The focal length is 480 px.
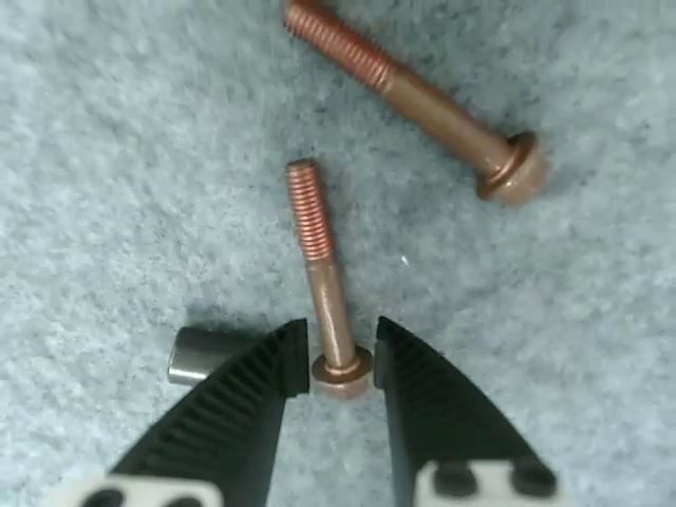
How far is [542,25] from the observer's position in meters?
0.119

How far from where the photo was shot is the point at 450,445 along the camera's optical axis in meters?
0.083

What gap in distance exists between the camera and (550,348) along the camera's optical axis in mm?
162

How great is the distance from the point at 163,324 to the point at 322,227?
6.5cm

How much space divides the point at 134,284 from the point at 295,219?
0.187 feet

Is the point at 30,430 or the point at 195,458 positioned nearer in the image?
the point at 195,458

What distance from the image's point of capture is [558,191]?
0.450ft

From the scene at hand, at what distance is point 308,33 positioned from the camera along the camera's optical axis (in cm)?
11.2

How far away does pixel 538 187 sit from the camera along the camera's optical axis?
123 millimetres

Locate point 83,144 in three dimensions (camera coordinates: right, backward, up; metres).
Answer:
(-0.069, -0.130, 0.030)

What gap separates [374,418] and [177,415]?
3.82 inches

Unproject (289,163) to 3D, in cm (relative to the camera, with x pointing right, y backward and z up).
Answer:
(-1.3, -13.0, 2.5)

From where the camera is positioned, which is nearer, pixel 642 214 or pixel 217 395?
pixel 217 395

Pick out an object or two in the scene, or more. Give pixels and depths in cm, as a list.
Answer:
- copper bolt (318,238): 13.3 cm
- small dark sleeve (200,357): 14.4 cm

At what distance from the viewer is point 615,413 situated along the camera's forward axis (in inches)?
6.89

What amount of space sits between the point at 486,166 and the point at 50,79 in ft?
0.374

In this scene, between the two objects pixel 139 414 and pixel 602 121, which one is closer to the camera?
pixel 602 121

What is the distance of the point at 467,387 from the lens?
10.0 centimetres
